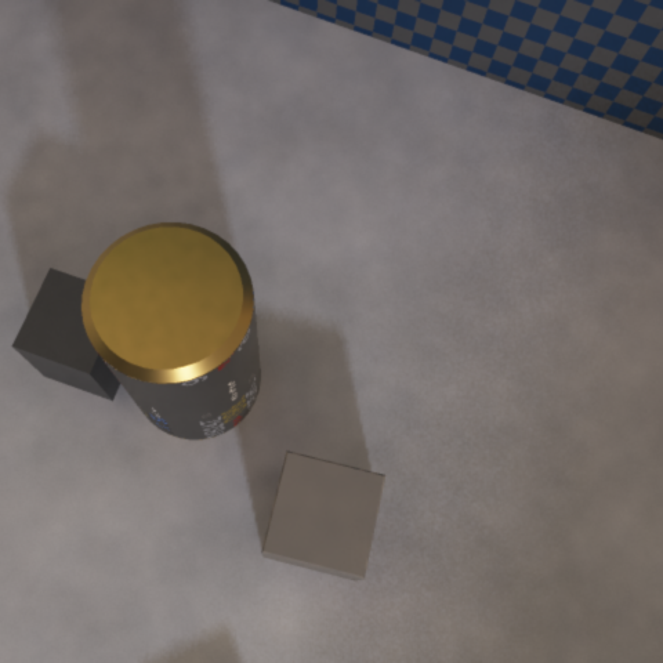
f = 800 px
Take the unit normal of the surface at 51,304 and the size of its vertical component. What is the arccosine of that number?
0 deg.
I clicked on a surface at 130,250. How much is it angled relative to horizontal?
0 deg.
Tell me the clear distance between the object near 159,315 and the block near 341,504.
3 centimetres.
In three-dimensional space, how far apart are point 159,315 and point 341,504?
12 centimetres.
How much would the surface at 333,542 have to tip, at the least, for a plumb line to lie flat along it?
90 deg.
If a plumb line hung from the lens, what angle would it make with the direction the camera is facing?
19 deg.
